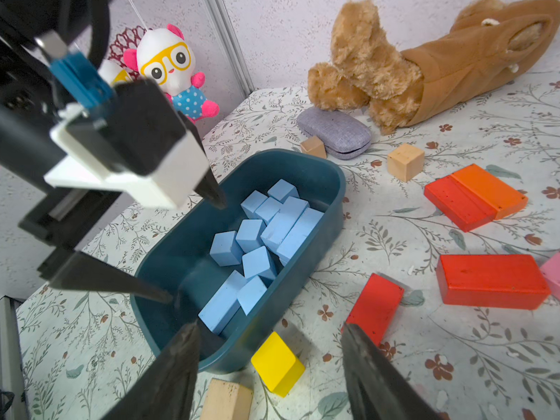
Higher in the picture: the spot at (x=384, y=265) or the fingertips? The spot at (x=384, y=265)
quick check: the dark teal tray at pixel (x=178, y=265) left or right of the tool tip left
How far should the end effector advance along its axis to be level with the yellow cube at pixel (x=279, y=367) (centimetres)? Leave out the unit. 5.3
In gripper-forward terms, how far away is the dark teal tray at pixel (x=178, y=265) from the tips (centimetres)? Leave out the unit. 17.6
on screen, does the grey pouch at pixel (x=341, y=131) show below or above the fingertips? Above
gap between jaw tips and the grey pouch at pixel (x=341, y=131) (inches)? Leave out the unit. 12.4
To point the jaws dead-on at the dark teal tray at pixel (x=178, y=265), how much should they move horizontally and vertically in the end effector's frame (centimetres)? left: 12.1, then down: 11.6
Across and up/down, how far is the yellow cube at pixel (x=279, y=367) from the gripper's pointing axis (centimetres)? right: 0.6, then down: 10.8
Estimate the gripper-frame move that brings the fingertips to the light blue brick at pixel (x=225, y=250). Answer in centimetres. left: 5.8, then down: 9.0, then forward: 17.3
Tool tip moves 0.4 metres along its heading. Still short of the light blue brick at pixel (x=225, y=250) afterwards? No
